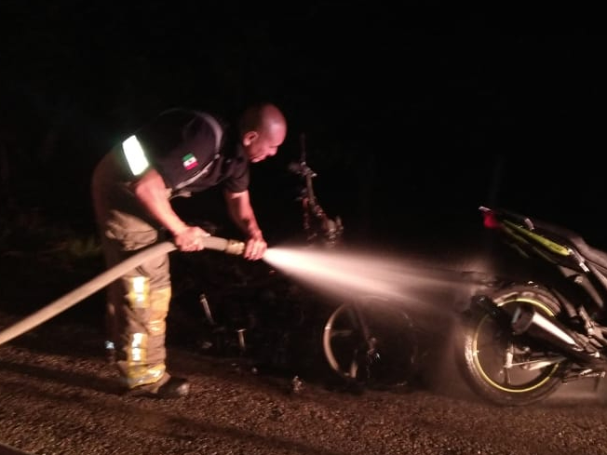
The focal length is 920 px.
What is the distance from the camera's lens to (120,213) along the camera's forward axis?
5.31 m

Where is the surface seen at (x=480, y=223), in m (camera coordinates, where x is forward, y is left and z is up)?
(11.45, -2.23, 0.05)

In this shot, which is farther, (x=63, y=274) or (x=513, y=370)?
(x=63, y=274)

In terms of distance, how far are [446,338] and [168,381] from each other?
172 centimetres

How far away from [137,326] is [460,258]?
532 cm

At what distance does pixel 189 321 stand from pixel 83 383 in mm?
1243

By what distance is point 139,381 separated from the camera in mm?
5375

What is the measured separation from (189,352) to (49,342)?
93cm

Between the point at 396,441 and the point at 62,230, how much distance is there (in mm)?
5758

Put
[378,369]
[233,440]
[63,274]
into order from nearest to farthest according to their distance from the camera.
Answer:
1. [233,440]
2. [378,369]
3. [63,274]

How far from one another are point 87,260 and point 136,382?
338cm

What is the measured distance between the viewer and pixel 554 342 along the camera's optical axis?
5.38m

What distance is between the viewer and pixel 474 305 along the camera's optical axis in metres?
5.36

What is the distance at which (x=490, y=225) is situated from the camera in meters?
5.35

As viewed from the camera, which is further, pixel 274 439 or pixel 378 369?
pixel 378 369

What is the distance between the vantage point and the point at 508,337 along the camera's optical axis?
17.7 ft

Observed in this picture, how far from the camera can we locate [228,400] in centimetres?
544

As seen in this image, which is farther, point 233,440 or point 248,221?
point 248,221

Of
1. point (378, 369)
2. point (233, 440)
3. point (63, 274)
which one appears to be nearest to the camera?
point (233, 440)

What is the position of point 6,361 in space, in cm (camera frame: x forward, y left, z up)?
(590, 185, -85)

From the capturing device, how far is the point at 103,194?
533cm

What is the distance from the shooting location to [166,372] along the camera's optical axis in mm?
5656

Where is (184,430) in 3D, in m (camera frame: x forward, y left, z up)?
(4.98, 0.64, -1.10)
